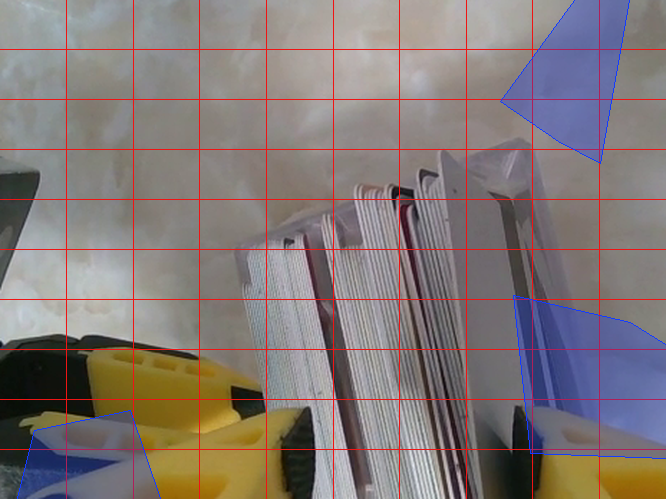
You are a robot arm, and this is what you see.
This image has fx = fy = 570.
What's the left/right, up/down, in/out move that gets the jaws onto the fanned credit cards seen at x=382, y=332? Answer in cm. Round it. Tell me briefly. Go 1 cm to the left, 0 cm up and 3 cm forward.
